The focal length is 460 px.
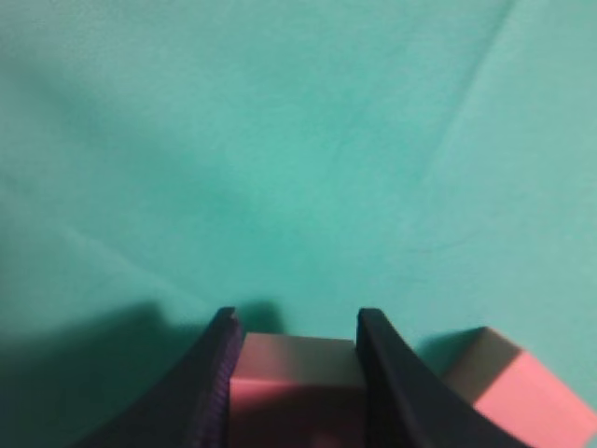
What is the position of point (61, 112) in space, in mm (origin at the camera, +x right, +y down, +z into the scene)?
(-88, -35, 169)

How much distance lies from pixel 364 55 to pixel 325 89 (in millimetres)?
18

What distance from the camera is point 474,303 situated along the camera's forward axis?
6.29 inches

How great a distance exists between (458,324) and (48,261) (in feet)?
0.48

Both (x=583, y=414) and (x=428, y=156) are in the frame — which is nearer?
(x=583, y=414)

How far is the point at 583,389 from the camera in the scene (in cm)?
15.8

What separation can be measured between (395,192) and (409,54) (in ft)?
0.16

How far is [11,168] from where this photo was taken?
170 millimetres

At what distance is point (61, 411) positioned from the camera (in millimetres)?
167

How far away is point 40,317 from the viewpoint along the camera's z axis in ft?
0.55

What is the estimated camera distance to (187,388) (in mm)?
81

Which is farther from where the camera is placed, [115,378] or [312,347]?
[115,378]

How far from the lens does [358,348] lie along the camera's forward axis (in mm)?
116

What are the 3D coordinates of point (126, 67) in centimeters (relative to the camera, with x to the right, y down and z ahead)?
(-6.4, -5.1, 16.8)

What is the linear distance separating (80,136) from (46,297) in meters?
0.06

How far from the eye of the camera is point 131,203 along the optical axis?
167mm

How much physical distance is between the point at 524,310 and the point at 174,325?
0.402 feet

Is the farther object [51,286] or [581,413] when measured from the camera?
[51,286]

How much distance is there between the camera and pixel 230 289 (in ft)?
0.54

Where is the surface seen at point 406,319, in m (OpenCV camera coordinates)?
(0.037, 0.039, 0.161)

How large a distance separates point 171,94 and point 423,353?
129mm
